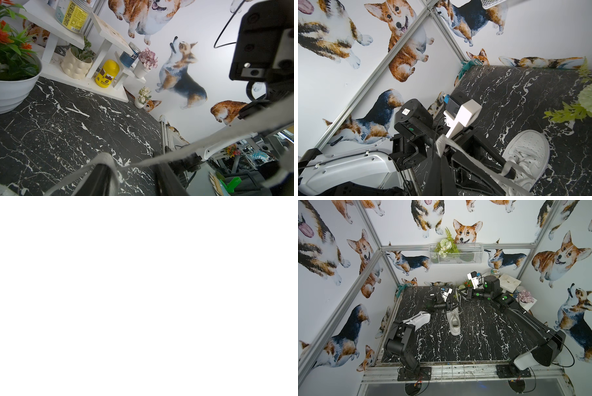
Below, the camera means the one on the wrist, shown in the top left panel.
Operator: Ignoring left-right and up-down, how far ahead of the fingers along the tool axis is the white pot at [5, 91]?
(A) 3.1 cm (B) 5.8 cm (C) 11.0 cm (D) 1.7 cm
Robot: (C)
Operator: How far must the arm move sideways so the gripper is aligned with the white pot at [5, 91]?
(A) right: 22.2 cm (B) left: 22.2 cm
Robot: (B)
